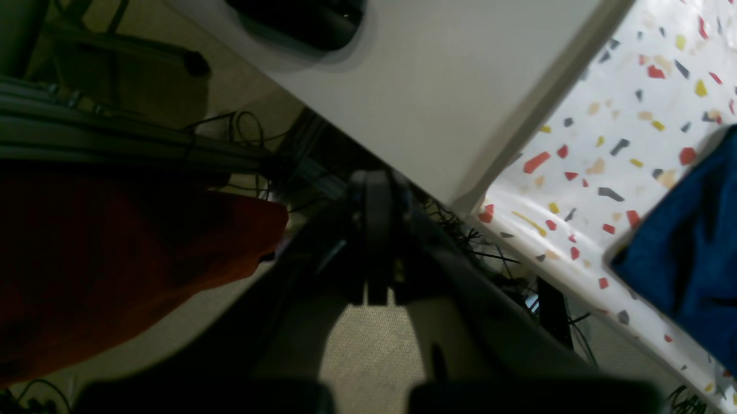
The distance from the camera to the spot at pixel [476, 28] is 9.2 inches.
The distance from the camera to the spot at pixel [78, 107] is 13.4 inches.
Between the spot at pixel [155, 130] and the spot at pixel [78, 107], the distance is 3.7 inches.
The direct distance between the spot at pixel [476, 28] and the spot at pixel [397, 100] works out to 3.1 inches.
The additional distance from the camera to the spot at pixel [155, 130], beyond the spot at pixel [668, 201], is 8.0 inches.
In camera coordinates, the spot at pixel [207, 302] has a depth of 43.7 inches.
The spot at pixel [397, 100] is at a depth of 9.5 inches.
